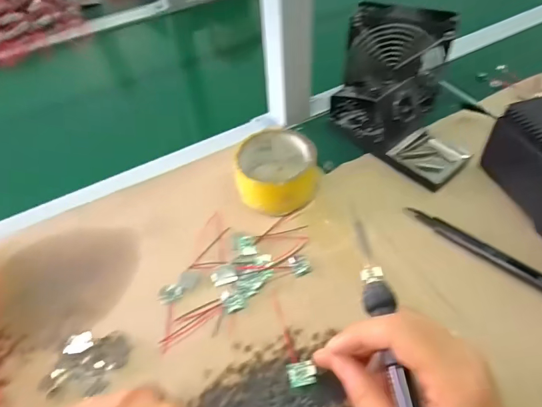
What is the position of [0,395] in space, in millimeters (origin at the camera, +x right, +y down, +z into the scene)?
(-217, 154, 326)

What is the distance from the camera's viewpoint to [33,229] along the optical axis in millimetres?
427

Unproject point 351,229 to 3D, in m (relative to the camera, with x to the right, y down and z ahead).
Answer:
(0.082, 0.027, 0.414)

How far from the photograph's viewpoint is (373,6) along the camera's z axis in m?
0.502

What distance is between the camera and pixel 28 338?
1.181 feet

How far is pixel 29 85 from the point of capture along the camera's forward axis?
0.798 m

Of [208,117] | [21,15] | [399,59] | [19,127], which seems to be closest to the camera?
[399,59]

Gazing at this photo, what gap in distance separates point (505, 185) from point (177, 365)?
37.3 cm

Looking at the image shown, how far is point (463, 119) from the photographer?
1.653 feet

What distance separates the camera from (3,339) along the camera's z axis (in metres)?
0.358

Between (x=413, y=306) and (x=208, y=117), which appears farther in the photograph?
(x=208, y=117)

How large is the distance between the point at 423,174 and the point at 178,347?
312mm

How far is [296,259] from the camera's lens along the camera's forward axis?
0.392 metres

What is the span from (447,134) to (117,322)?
1.415 ft

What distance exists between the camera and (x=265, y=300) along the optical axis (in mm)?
367

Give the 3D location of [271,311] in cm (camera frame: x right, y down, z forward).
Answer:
(0.1, 9.6, 36.0)

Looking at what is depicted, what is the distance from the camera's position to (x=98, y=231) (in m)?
0.429

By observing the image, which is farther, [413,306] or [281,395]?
[413,306]

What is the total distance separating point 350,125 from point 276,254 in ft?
0.735

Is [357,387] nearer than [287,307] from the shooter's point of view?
Yes

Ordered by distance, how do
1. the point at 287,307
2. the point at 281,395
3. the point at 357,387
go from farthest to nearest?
the point at 287,307 > the point at 281,395 > the point at 357,387

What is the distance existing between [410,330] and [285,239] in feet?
0.616

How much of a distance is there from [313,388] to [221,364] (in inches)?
3.05
